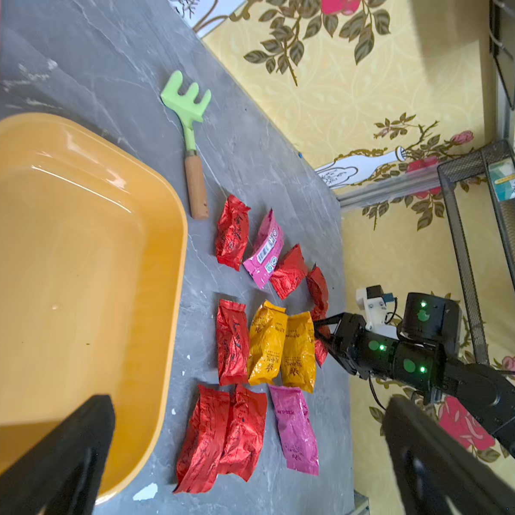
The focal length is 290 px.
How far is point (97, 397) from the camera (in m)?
0.097
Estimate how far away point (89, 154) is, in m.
0.246
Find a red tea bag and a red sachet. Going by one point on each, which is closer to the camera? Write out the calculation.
Red tea bag: at (231, 319), depth ≈ 38.5 cm
Red sachet: at (197, 465), depth ≈ 30.6 cm
Comparison: 30.6 < 38.5
Answer: red sachet
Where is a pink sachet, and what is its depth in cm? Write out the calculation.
Position in the image: (297, 437)
Edge pixels: (286, 387), (305, 472)
Apparent size = √((305 - 286)² + (472 - 387)²) = 87 px
Physical size ≈ 13.0 cm
Depth = focal length · physical size / apparent size = 290 · 13.0 / 87 = 43.3 cm
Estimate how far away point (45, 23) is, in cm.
28.4
